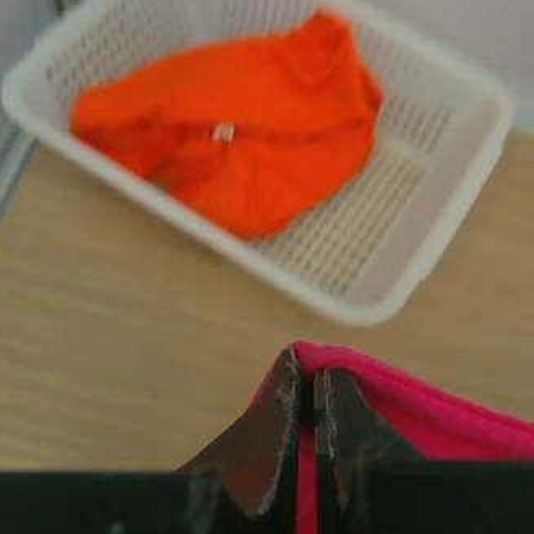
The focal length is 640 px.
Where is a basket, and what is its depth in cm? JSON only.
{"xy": [353, 257], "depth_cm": 56.4}
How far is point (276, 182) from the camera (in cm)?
55.0
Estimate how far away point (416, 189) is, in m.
0.583
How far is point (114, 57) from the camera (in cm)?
55.1
